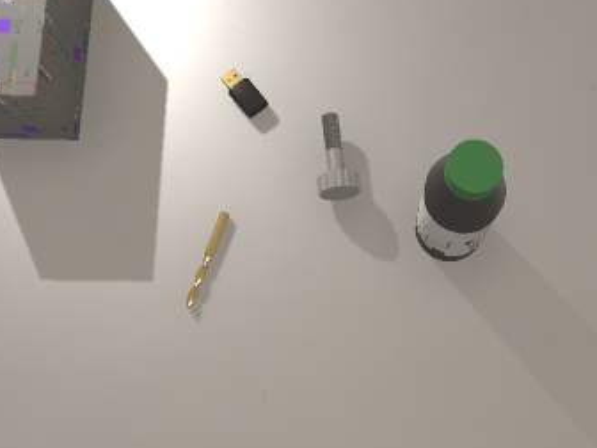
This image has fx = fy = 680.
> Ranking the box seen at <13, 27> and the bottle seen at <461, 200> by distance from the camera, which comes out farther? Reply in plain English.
As for the box seen at <13, 27> and the bottle seen at <461, 200>, the farther away is the box.
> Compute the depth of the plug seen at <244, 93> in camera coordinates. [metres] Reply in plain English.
In camera coordinates, the plug seen at <244, 93> has a depth of 0.497 metres.
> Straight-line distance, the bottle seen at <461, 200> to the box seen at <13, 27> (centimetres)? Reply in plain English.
Measured in 3D, the distance from the bottle seen at <461, 200> to the box seen at <13, 27> is 29.9 centimetres.
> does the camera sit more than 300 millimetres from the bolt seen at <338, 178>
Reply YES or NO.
YES
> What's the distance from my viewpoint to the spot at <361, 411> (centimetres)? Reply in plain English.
Measured from the camera, the spot at <361, 411> is 43.2 centimetres away.
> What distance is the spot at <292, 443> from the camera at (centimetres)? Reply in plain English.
Looking through the camera, the spot at <292, 443> is about 43.0 centimetres away.
